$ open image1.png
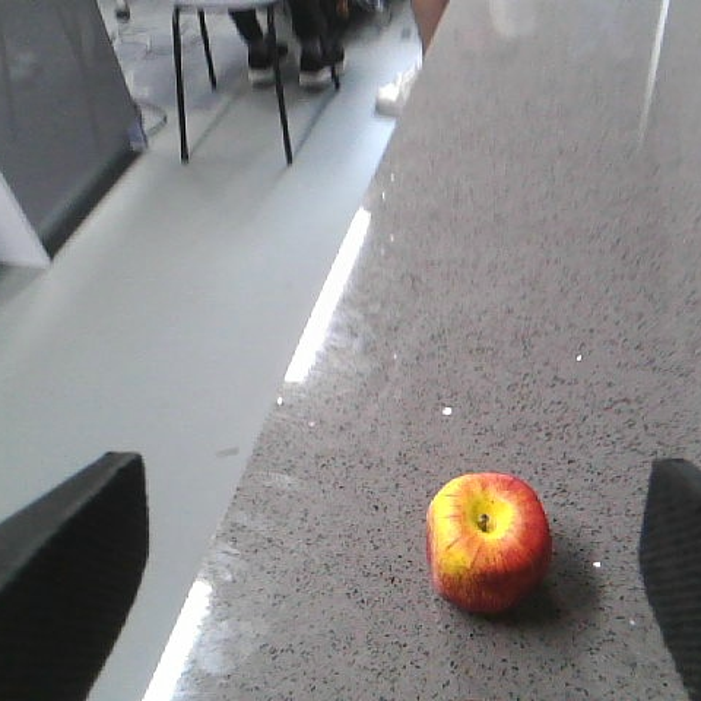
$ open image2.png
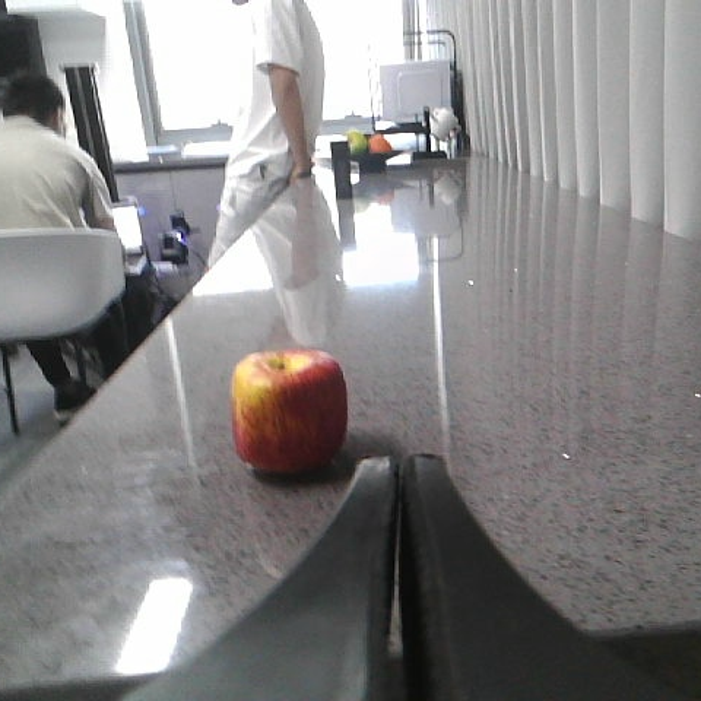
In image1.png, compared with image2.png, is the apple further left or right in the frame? right
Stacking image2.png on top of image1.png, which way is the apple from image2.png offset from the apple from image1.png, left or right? left
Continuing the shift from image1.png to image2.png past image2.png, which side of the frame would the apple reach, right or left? left
